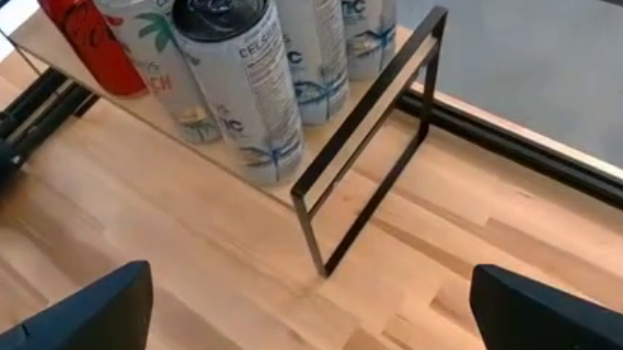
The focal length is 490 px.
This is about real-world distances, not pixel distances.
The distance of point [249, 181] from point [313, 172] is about 62 mm.
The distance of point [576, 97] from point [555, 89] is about 65 mm.
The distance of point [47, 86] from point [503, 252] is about 611 mm.
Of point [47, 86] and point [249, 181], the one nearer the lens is point [249, 181].
